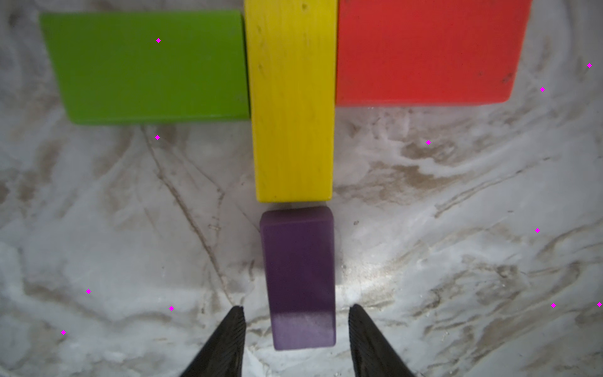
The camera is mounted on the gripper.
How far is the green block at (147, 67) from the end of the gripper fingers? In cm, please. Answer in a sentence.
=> From the fingertips, the distance to the green block at (147, 67) comes to 10.4 cm.
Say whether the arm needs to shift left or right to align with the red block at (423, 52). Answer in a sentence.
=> The side of the gripper that the red block at (423, 52) is on is the right.
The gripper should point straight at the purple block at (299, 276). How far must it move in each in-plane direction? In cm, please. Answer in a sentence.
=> The end effector points straight at the purple block at (299, 276) after shifting 0.1 cm to the right and 2.0 cm up.
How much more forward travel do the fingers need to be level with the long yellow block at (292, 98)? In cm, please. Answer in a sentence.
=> Along where the gripper points, the separation between its tips and the long yellow block at (292, 98) is 1.4 cm.
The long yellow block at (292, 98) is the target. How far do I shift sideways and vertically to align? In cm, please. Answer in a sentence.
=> The in-plane displacement between the gripper axis and the long yellow block at (292, 98) amounts to 0.2 cm to the left and 8.3 cm up.
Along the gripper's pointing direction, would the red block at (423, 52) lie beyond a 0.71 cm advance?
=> yep
